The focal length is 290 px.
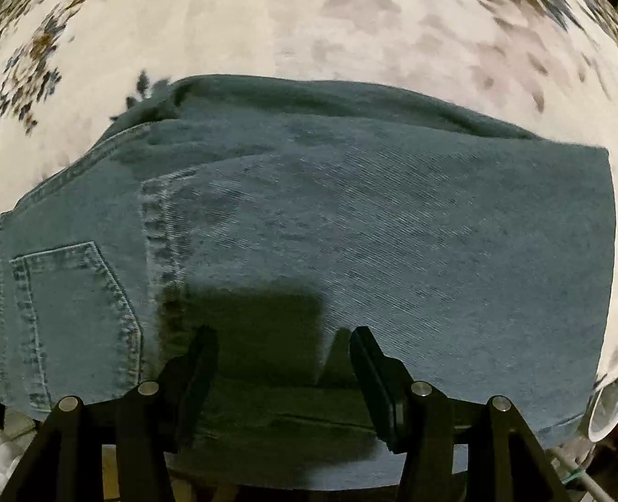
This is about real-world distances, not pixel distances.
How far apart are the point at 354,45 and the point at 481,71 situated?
3.46 inches

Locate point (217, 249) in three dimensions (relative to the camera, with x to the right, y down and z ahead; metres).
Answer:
(-0.041, -0.001, 0.124)

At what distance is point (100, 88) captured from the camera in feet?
0.51

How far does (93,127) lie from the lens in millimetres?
155

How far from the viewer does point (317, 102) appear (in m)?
0.14

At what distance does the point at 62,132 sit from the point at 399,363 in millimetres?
281

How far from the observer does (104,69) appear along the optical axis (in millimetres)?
154

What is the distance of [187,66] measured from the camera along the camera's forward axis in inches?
5.95

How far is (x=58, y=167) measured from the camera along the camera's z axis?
0.513 ft

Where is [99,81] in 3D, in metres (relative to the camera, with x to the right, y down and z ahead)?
(-0.165, -0.140, 0.155)

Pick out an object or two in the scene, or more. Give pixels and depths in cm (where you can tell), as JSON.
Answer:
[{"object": "back pocket", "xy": [71, 315]}, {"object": "white floral cloth", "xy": [239, 21], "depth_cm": 14.8}]

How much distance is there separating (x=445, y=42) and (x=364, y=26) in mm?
57

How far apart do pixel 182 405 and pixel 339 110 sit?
147 mm

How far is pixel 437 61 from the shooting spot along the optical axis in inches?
5.57

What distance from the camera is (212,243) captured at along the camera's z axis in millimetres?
124
